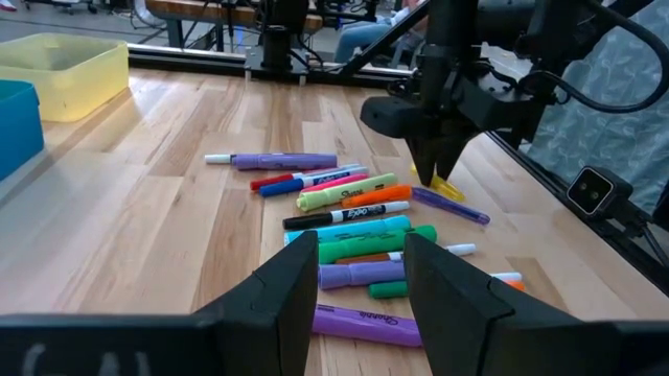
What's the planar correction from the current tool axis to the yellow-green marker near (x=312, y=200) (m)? left: 0.036 metres and down: 0.071 metres
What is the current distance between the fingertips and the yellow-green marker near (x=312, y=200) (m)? around 0.239 metres
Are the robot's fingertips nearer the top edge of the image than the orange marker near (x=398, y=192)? no
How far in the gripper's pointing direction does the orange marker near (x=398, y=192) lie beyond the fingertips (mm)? around 263 millimetres
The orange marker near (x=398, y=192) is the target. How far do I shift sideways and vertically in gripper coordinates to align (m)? right: 0.059 metres and down: 0.076 metres
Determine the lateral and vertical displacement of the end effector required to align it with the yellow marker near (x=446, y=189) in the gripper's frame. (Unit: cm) right: 12.0 centimetres and down: 8.0 centimetres
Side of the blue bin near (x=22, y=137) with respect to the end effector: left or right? left
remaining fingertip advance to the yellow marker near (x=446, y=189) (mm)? around 285 millimetres
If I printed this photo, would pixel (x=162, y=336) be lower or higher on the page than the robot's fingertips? lower
